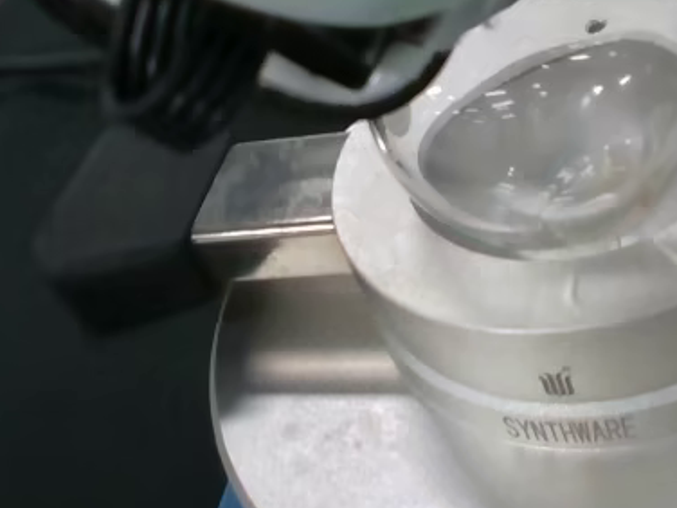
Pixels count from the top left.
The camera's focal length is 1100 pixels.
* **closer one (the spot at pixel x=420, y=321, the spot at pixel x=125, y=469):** the spot at pixel x=420, y=321
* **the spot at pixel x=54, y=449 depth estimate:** 34 centimeters
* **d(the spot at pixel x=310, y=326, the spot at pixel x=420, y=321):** 4 centimeters
